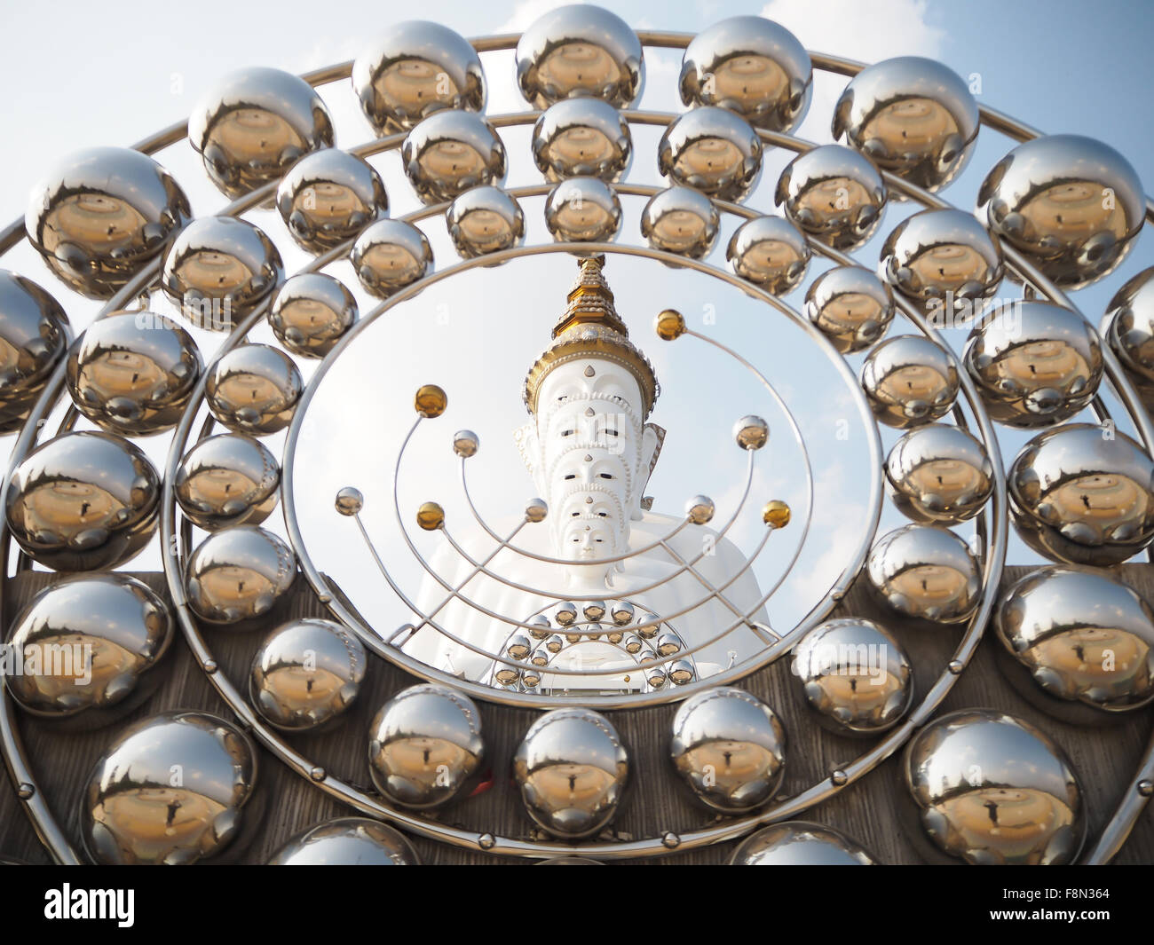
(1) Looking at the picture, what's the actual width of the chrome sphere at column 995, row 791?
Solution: ~25 cm
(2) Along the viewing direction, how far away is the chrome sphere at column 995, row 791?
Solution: ~157 cm
